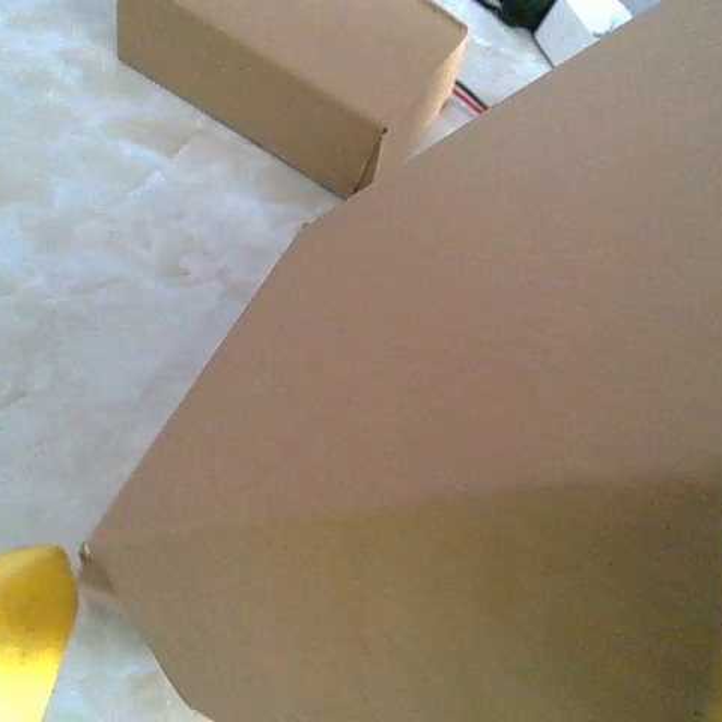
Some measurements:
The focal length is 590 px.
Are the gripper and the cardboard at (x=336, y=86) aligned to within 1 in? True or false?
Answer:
False
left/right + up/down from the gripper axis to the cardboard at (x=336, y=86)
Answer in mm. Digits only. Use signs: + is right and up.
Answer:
-15, 68
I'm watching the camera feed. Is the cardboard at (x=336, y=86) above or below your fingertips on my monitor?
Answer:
Above
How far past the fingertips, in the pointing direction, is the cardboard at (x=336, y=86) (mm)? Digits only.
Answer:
256
